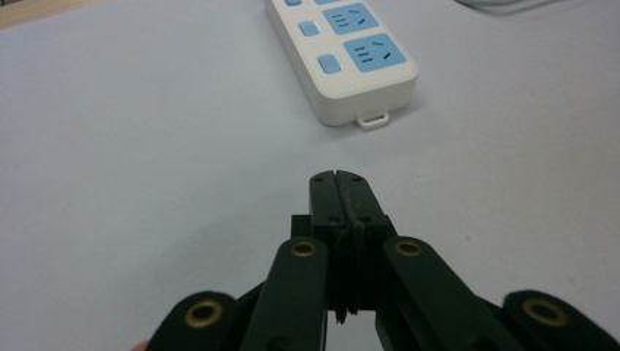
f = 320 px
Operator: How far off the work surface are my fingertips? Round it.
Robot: The drop is 7 cm.
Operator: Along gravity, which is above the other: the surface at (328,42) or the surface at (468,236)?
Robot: It's the surface at (328,42).
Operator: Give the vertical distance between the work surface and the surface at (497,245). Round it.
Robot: It's 0 cm up.
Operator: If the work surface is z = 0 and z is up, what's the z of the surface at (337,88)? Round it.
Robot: Its height is 3 cm.
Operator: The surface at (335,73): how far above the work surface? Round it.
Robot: It's 3 cm up.
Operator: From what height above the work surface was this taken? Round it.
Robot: The camera is at 17 cm.
